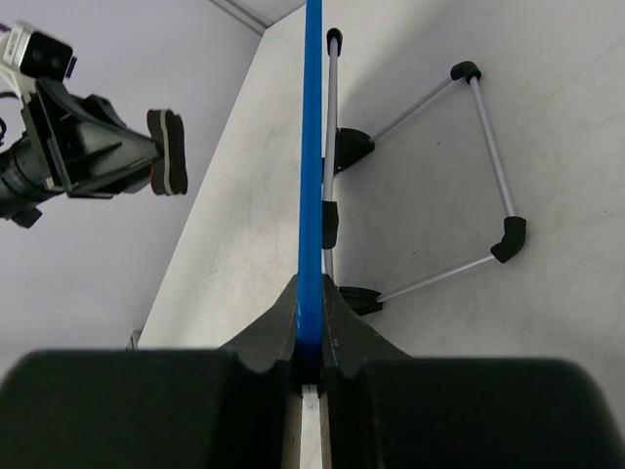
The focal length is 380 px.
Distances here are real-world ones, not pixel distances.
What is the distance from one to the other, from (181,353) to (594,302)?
19.5 centimetres

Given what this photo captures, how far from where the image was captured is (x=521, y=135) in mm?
227

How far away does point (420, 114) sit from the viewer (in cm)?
30.7

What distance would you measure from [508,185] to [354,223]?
13.6cm

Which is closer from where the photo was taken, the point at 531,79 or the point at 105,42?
the point at 531,79

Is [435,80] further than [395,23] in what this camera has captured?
No

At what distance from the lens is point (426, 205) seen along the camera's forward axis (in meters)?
0.270

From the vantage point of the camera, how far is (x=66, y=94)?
1.042 ft

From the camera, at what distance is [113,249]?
77.7cm

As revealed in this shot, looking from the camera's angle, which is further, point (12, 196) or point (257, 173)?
point (257, 173)

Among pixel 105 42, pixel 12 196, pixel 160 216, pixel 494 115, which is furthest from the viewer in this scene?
pixel 160 216

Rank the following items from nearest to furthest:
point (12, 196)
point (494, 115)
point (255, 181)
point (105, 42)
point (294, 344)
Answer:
point (294, 344), point (494, 115), point (12, 196), point (255, 181), point (105, 42)

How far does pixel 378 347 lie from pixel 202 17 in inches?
33.62

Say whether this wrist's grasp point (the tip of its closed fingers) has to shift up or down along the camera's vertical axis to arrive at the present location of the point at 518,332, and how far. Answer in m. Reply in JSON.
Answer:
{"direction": "down", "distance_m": 0.030}

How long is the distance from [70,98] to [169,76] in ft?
1.595

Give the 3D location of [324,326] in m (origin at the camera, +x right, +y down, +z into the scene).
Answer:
(0.003, 0.021, 0.093)

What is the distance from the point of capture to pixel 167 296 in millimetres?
720

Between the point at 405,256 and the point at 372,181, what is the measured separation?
0.086 metres

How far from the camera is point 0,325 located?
0.713 meters

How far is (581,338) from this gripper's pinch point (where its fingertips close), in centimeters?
12.7

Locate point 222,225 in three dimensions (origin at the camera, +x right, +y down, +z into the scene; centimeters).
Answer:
(-14.4, -2.3, 60.0)

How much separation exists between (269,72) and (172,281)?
42.4 centimetres

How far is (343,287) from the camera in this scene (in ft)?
0.949

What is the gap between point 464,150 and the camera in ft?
0.848

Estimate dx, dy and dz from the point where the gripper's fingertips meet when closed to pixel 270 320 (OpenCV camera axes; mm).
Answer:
(-9, 3, -52)

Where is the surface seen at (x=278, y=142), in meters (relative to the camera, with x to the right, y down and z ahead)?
(-0.048, -0.135, 0.526)

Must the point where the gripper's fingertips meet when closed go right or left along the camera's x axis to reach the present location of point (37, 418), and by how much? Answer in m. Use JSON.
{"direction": "left", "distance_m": 0.021}
